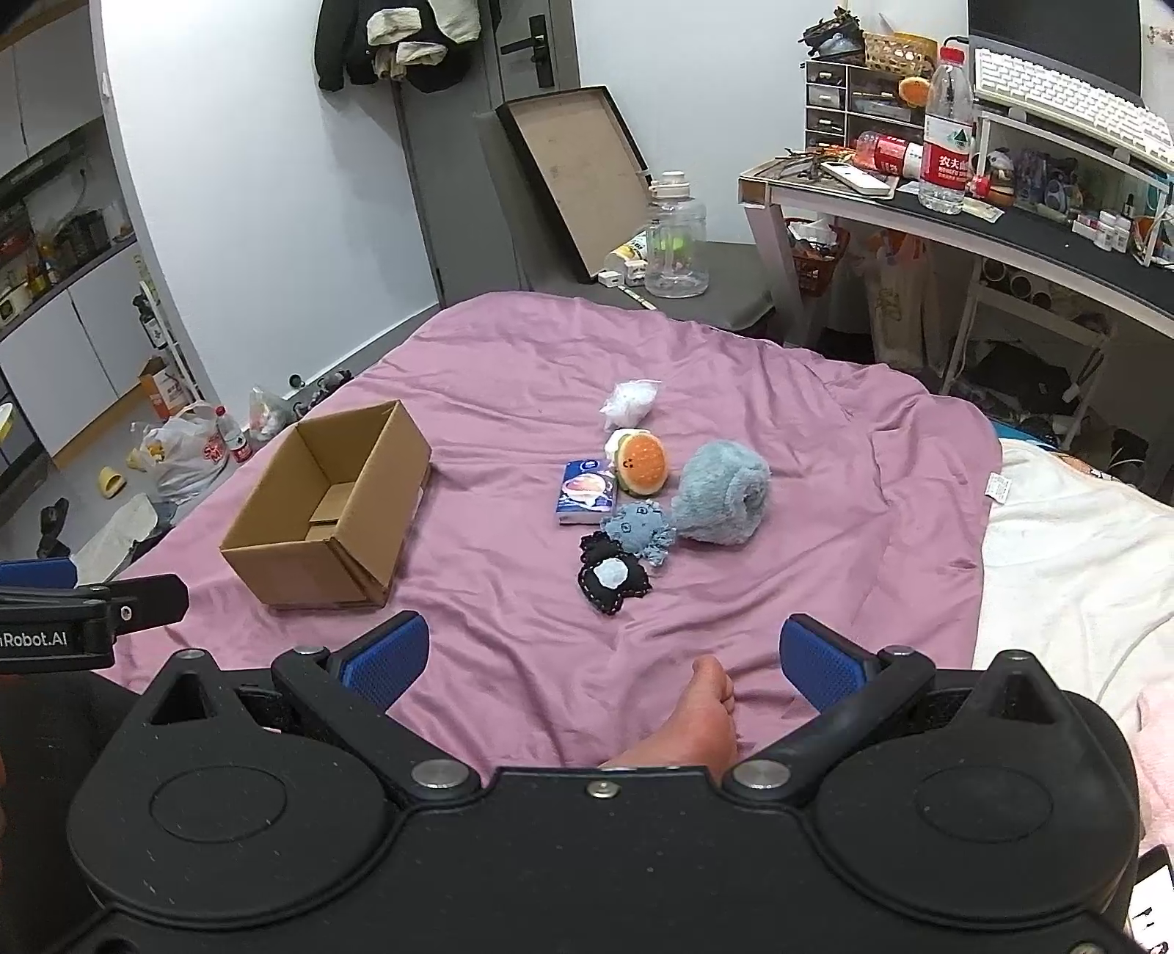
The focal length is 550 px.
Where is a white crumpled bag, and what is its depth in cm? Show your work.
Position in the image: (629, 401)
Opposite edges: (610, 431), (645, 379)
Apparent size = sqrt((645 - 610)^2 + (431 - 379)^2) = 63 px
True size: about 7.1 cm
Distance = focal length * true size / apparent size = 550 * 7.1 / 63 = 62.0 cm
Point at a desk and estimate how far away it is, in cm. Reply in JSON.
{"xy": [1028, 235], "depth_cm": 49.2}
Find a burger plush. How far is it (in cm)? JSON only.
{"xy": [640, 464], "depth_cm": 51.8}
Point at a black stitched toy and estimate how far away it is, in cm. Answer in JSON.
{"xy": [613, 577], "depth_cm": 44.6}
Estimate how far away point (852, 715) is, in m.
0.067
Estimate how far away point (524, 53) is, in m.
1.099
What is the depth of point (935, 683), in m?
0.076
